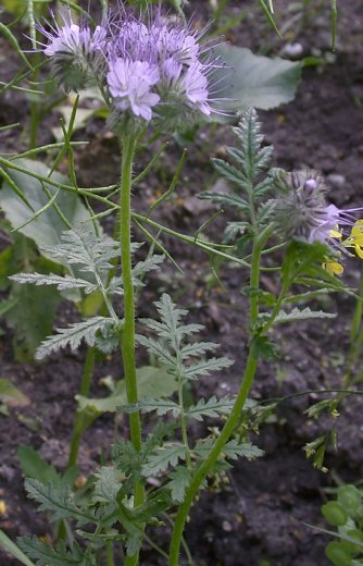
Width-wise, the broad oval leaf near <254, 81> comes in at 3.8 cm.
Weighing the broad oval leaf near <254, 81> against the phacelia flower head near <138, 64> for camera distance, the nearer is the phacelia flower head.
The depth at the green stem near <234, 413> is 57.6 cm.
In the real world, the longest dimension of the phacelia flower head near <138, 64> is about 7.8 cm.
